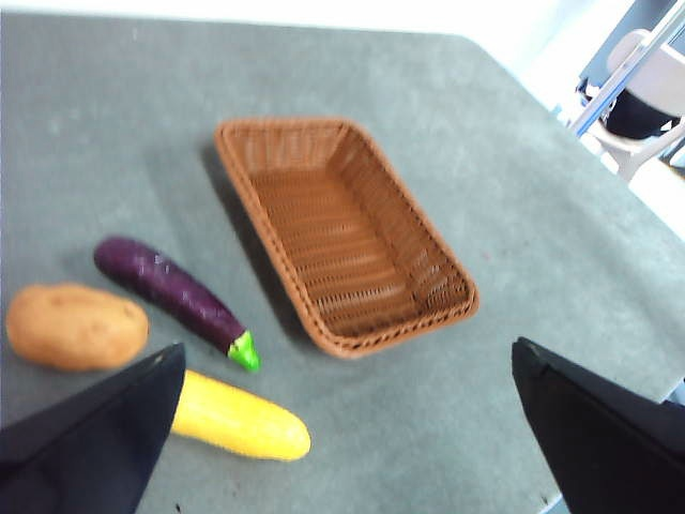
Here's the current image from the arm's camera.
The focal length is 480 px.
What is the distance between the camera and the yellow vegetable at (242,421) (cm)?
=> 35.0 centimetres
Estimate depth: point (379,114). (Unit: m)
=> 0.754 metres
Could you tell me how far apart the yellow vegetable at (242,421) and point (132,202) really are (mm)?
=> 257 millimetres
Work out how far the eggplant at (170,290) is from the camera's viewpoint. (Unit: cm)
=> 40.0 centimetres
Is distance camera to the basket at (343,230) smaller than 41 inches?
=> Yep
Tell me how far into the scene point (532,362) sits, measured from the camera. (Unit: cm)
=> 11.9 centimetres
